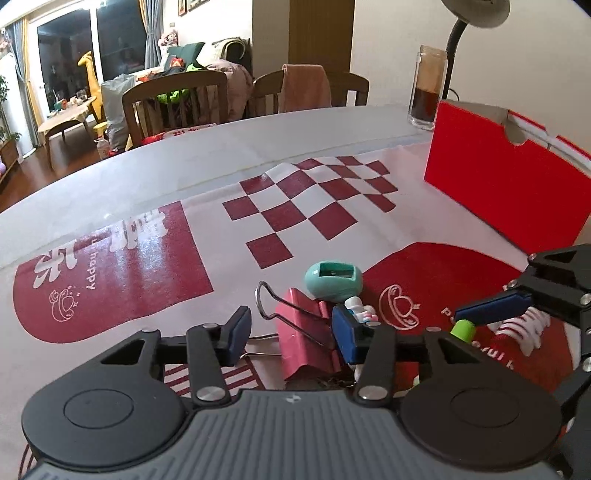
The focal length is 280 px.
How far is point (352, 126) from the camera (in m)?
0.445
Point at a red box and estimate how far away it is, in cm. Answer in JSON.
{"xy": [524, 180], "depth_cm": 19.3}
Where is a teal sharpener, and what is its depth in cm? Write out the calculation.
Position in the image: (335, 282)
Endpoints: (304, 282), (362, 282)
Size in pixels = 362 - 304 = 58 px
Real size ≈ 3.8 cm
Depth = focal length × real size / size in pixels = 280 × 3.8 / 58 = 18.3 cm
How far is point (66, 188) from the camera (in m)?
0.302
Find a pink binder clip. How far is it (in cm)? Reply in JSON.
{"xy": [306, 342], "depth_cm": 14.1}
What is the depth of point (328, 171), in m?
0.290
